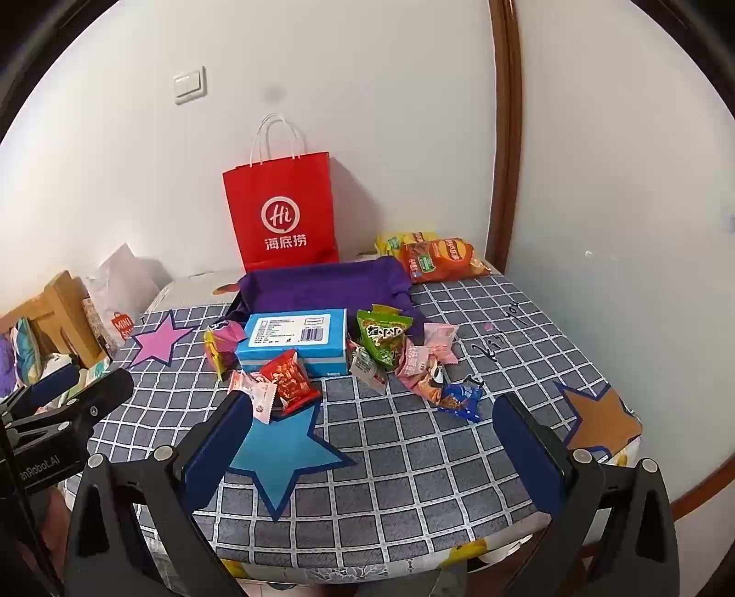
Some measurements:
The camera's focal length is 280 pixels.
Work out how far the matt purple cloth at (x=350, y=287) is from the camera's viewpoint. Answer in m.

~0.586 m.

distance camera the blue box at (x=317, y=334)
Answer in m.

~0.381 m.

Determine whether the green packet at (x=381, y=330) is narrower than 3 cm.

No.

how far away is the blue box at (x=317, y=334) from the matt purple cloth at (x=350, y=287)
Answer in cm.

~22.3 cm.

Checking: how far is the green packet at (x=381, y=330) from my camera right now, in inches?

~14.2 in.

